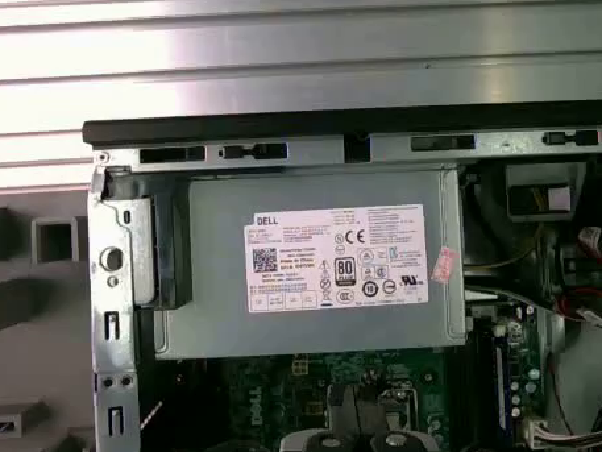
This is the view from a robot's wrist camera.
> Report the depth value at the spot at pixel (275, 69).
379 millimetres
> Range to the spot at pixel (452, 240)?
222 millimetres
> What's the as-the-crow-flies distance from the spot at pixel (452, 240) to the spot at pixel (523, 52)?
228 millimetres
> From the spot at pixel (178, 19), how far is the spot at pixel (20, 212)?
180 millimetres
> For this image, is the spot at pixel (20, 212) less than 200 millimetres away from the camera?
No
